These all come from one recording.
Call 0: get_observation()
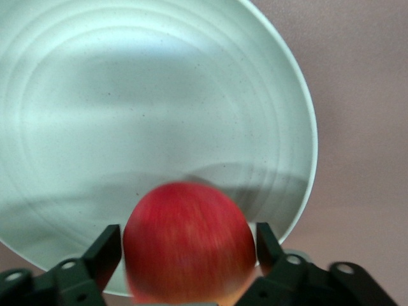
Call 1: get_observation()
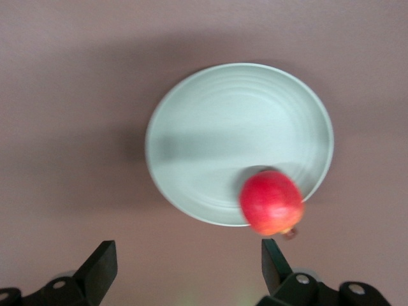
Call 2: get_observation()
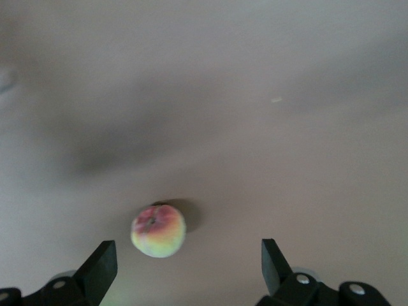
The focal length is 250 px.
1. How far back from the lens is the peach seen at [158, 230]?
34.6 cm
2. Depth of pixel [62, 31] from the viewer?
28.9 cm
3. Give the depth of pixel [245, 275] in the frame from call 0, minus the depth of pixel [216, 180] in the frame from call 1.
-22.2 cm
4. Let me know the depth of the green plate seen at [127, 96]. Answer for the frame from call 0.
14.4 cm
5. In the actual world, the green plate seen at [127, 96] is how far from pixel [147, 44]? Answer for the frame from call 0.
3.1 cm
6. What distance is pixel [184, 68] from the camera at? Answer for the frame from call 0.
13.6 cm
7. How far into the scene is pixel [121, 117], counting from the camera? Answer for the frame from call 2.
33.2 cm
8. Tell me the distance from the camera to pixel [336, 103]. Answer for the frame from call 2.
30.4 cm
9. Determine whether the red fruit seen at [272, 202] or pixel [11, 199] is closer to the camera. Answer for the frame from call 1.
The red fruit seen at [272, 202]
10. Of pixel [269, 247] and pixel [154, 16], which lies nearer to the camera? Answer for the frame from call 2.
Pixel [269, 247]
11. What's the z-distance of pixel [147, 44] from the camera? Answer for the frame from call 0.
13.2 cm
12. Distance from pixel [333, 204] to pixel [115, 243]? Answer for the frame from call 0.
14.7 cm
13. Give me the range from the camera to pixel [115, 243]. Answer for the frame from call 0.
14.1 cm
